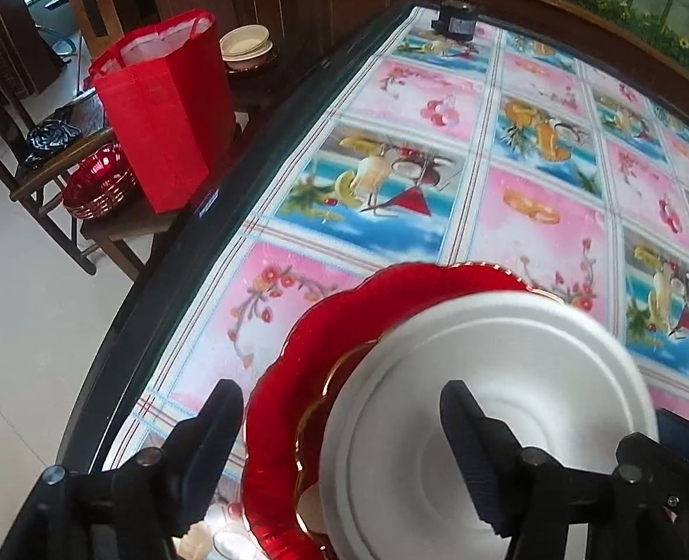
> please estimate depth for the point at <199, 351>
~21 centimeters
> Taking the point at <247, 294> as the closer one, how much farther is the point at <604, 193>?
~5 centimeters
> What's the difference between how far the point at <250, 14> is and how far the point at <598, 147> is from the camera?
~76 centimeters
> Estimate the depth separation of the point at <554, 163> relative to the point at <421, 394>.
~14 centimeters
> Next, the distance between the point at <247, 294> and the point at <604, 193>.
~35 centimeters
